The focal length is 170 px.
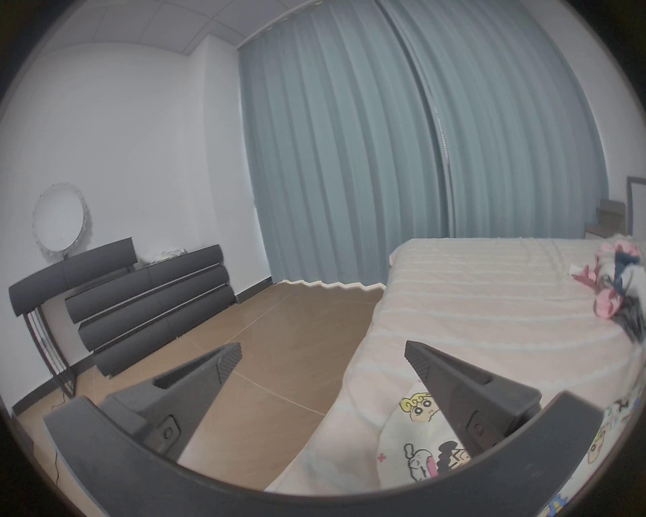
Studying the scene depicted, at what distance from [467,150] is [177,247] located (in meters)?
2.21

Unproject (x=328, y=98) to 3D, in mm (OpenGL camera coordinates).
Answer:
(50, 1241, -1055)

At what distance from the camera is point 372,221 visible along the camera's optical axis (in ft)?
4.07

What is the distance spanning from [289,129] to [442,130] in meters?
1.17

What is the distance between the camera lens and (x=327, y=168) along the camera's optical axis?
49.36 inches

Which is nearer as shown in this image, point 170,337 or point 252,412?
point 252,412

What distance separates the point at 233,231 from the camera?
141.8 centimetres

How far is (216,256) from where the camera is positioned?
1.30 metres

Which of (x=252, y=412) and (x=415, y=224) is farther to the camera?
(x=415, y=224)

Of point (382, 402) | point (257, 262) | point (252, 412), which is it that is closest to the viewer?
point (382, 402)

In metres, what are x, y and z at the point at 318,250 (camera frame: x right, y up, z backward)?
(-0.039, 0.066, -1.522)

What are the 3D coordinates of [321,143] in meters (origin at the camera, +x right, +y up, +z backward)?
(-0.008, 0.892, -1.205)

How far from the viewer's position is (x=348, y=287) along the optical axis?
149.6 centimetres

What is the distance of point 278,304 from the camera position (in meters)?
1.38

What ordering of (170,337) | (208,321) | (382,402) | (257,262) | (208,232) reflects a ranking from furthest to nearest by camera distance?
1. (257,262)
2. (208,232)
3. (208,321)
4. (170,337)
5. (382,402)

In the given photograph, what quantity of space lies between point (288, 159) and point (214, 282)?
1.20 metres

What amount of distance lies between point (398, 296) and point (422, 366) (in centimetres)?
35.6

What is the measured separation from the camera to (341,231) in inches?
54.35

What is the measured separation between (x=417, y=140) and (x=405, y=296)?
108.5 cm

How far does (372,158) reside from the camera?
1087 millimetres

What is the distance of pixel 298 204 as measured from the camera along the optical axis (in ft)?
4.77

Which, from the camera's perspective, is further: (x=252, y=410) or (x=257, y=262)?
(x=257, y=262)

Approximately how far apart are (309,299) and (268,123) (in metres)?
1.60
